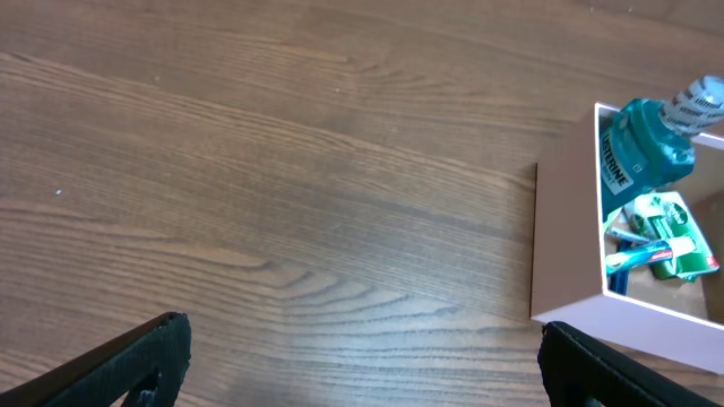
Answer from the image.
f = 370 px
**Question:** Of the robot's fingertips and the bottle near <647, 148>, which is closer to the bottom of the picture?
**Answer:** the robot's fingertips

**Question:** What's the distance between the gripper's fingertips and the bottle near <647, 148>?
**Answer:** 31.4 cm

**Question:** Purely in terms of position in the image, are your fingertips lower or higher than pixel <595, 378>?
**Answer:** higher

